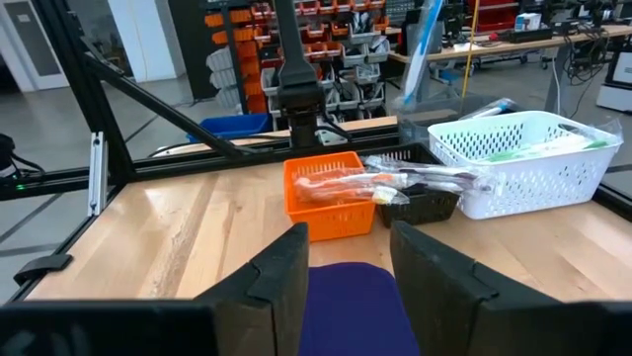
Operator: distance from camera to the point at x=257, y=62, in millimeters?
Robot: About 2495 millimeters from the camera.
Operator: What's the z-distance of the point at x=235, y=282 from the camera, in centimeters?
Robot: I'd estimate 6.4 centimeters.
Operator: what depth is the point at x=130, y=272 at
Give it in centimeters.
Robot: Approximately 39.0 centimeters.
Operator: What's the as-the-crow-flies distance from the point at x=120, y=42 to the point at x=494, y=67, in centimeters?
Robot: About 552.3 centimeters.
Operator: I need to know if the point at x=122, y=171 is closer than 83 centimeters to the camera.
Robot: Yes
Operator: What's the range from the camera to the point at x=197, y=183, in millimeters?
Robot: Roughly 589 millimeters.
